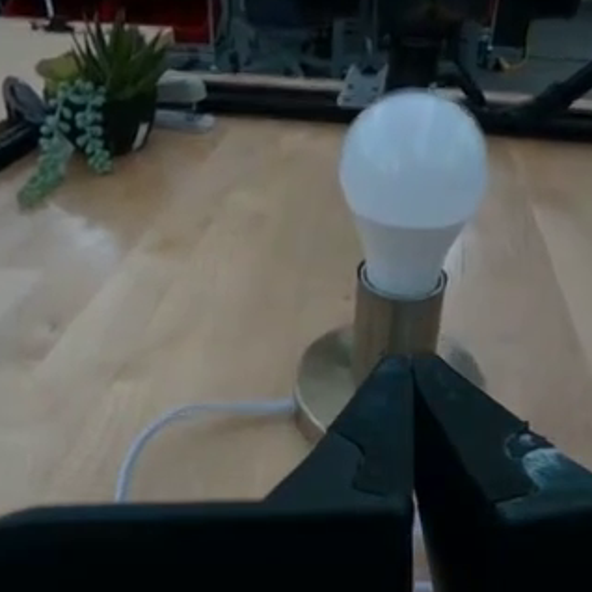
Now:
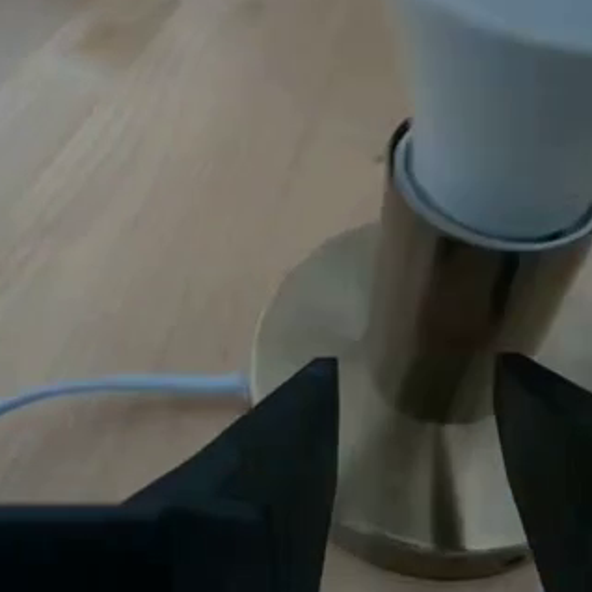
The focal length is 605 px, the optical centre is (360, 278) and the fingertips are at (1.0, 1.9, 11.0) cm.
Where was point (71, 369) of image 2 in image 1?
[196, 406]
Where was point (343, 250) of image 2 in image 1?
[335, 333]
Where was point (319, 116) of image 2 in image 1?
[305, 277]
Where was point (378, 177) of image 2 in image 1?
[343, 305]
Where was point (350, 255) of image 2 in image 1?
[340, 333]
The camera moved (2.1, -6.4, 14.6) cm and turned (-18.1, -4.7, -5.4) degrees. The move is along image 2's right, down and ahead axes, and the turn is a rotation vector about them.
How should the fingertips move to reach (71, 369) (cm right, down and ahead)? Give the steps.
In image 1: (196, 406)
Lens distortion: small
Corrected for the turn = (196, 406) rotated by (18.1, 4.7, 5.4) degrees = (248, 199)
Parallax in x = 248 - 71 = 177 px
Pixels from centre = 248 - 360 = -112 px
Depth = (focal length · move right - pixels from centre · move ahead) / parallax = (605 · 2.1 - (-112) · 14.6) / 177 = (1270.5 - (-1635.2)) / 177 = 2905.7 / 177 = 16.4 cm
Right of the camera = (x - centre x) · depth / focal length = (71 - 360) · 16.4 / 605 = -7.8 cm
Down from the camera = (y - centre y) · depth / focal length = (369 - 278) · 16.4 / 605 = 2.5 cm
From the fingertips = (right, down, depth) - fingertips = (-7.8, 2.5, 16.4) - (1.0, 1.9, 11.0) = (-8.8, 0.6, 5.4) cm
Between the fingers? no
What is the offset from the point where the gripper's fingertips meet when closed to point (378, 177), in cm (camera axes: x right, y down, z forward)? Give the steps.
In image 1: (343, 305)
Lens distortion: small
Corrected for the turn = (343, 305) rotated by (18.1, 4.7, 5.4) degrees = (400, 110)
Parallax in y = 110 - 177 = -67 px
Pixels from centre = 110 - 278 = -168 px
Depth = (focal length · move down - pixels from centre · move ahead) / parallax = (605 · (-6.4) - (-168) · 14.6) / (-67) = (-3872 - (-2452.8)) / (-67) = -1419.2 / (-67) = 21.2 cm
Right of the camera = (x - centre x) · depth / focal length = (378 - 360) · 21.2 / 605 = 0.6 cm
Down from the camera = (y - centre y) · depth / focal length = (177 - 278) · 21.2 / 605 = -3.5 cm
From the fingertips = (right, down, depth) - fingertips = (0.6, -3.5, 21.2) - (1.0, 1.9, 11.0) = (-0.4, -5.4, 10.2) cm
Between the fingers? no
